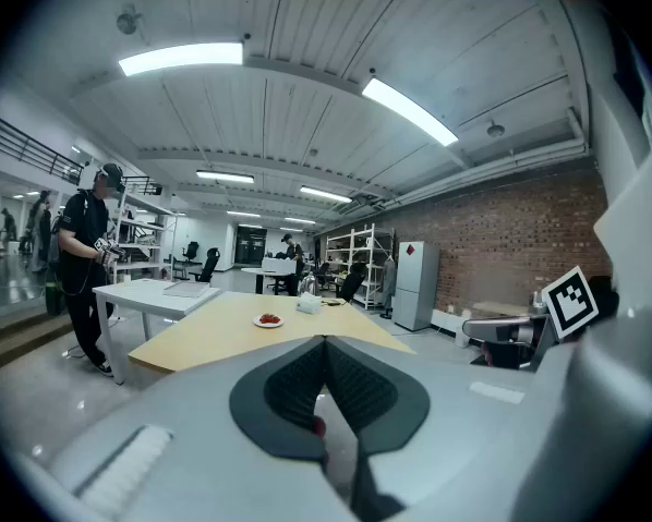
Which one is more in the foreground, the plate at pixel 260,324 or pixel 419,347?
the plate at pixel 260,324
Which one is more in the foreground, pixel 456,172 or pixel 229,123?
pixel 229,123
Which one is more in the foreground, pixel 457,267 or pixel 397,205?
pixel 457,267
